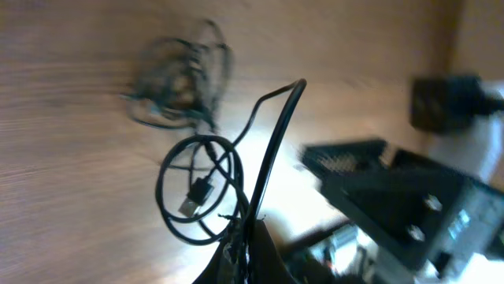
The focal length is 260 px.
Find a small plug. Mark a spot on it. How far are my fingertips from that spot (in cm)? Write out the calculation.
Where the fingertips would meet: at (250, 233), depth ≈ 9.5 cm
Small plug: at (201, 188), depth ≈ 36.1 cm
Ahead = object depth − fingertip depth = 36.1 − 9.5 = 26.6 cm
Right of the fingertips ≈ -7.0 cm
Down from the fingertips ≈ 3.2 cm
Straight-line distance = √(ahead² + right² + down²) = √(26.6² + (-7.0)² + 3.2²) = 27.7 cm
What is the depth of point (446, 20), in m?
0.625
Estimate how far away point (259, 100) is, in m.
0.381
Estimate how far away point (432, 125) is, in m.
0.194
